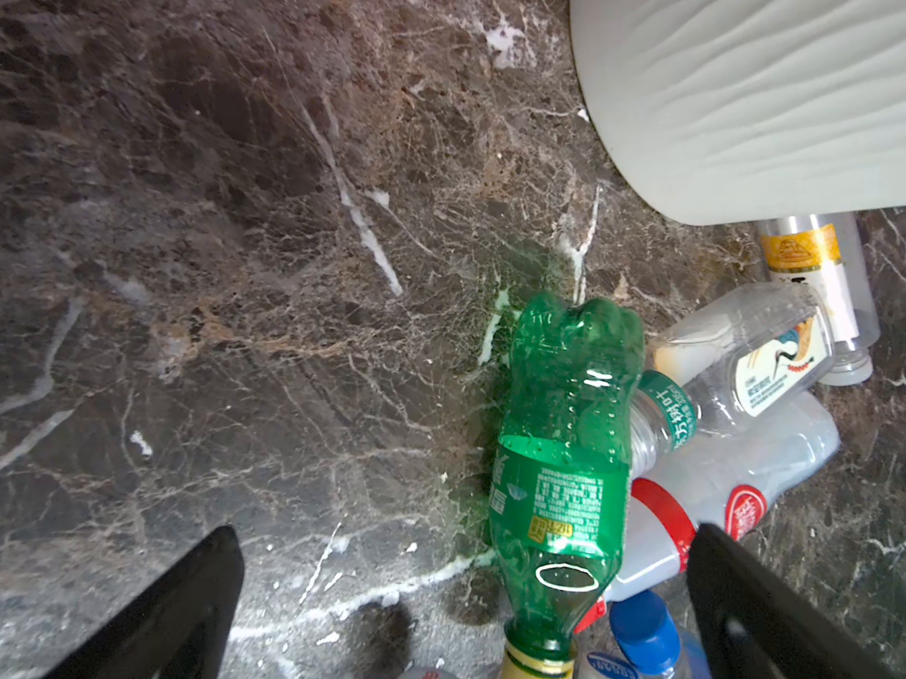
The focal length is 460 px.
Exercise: find the lateral displacement from the fingertips to the green bottle at (x=561, y=470). Use centimetres. Answer in JSON. Positive means right.
Answer:
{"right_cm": 4.2}
From the camera's perspective on the wrist, up or down to point at the blue label at (x=606, y=664)? Answer in JSON.
Answer:
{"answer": "down"}
Does the yellow label at (x=795, y=251) appear on the left or right relative to the tool tip? Answer in JSON.
Answer:
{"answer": "right"}
Distance from the jaw tips to the yellow label at (x=795, y=251) along the approach axis? Use centimetres. Answer in JSON.
Answer:
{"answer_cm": 24.7}
